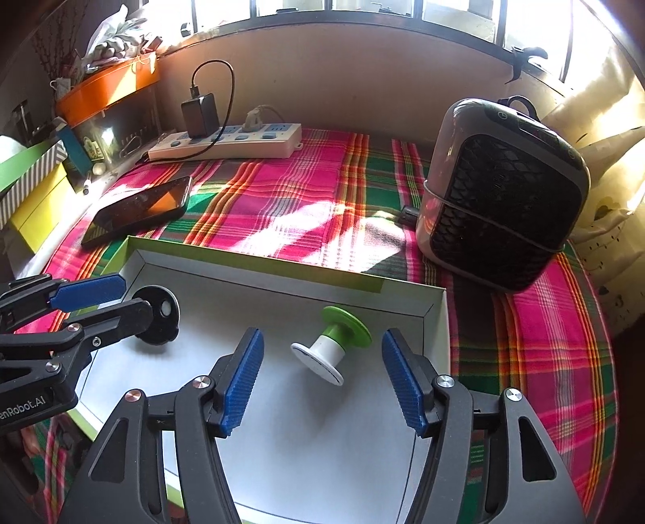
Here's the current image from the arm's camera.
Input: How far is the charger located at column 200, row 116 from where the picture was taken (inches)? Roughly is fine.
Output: 11 inches.
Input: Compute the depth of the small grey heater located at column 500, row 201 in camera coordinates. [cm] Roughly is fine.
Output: 12 centimetres.
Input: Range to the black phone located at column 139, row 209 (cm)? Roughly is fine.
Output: 23 centimetres.
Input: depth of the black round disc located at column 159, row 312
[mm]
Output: 139 millimetres.
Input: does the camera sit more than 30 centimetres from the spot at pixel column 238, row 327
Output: No.
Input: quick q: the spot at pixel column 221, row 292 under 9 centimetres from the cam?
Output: No.
